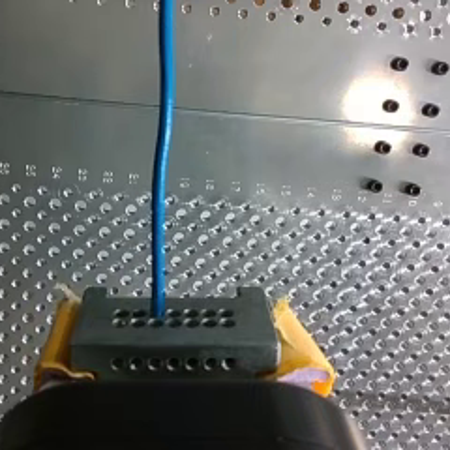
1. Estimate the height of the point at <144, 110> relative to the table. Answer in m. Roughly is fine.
0.00
